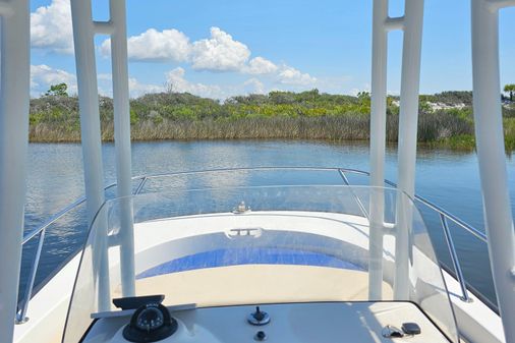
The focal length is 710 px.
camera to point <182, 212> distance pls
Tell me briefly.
Depth: 1.94m.
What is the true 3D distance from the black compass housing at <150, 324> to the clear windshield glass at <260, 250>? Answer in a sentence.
It comes to 0.39m.
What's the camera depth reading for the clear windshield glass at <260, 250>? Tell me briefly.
Estimated at 1.83m.
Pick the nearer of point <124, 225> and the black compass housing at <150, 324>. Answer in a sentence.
That would be the black compass housing at <150, 324>.
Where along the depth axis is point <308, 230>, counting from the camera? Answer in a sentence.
Its depth is about 1.97m.
